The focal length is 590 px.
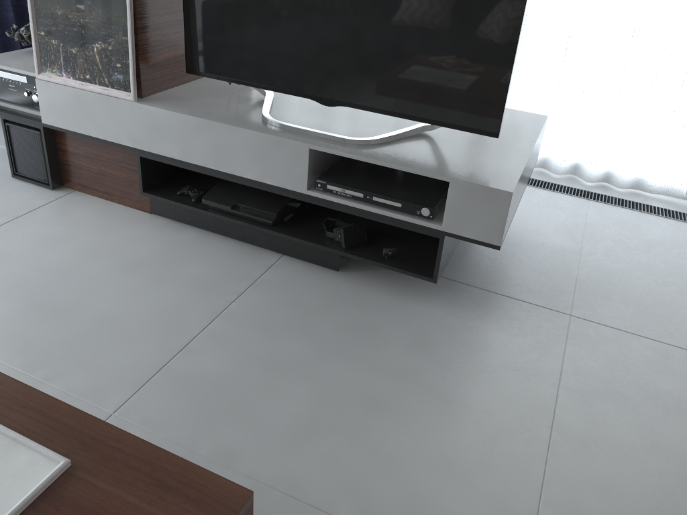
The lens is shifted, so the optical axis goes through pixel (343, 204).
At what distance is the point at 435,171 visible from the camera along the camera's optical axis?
6.08ft

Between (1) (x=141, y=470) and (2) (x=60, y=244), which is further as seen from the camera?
(2) (x=60, y=244)

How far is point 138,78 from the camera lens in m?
2.24

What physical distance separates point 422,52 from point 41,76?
1.53m

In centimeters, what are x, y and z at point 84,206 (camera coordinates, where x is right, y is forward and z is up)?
(-110, 251, -1)

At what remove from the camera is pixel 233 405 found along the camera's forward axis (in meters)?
1.60

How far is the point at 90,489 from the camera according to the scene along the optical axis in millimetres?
969

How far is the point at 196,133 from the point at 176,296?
593mm

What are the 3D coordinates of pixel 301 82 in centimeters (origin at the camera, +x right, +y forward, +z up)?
(-15, 214, 44)

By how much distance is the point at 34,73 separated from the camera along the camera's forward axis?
246 centimetres

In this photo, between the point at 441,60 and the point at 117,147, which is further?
the point at 117,147

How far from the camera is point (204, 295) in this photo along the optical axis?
6.64ft

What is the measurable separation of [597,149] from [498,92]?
4.78 ft

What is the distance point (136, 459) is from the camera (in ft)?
3.37

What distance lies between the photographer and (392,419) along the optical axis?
5.24 feet

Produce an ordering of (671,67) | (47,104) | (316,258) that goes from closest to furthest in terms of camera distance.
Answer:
(316,258) < (47,104) < (671,67)

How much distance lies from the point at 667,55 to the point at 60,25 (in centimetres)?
266

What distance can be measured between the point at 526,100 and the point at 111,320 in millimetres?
2299

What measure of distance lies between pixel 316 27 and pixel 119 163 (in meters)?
1.04

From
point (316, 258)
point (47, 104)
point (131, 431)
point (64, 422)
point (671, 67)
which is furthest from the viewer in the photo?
point (671, 67)

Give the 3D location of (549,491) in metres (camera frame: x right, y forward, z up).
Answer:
(0.50, 1.43, -0.69)

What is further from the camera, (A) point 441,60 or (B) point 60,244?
(B) point 60,244

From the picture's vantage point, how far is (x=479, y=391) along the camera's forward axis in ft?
5.63
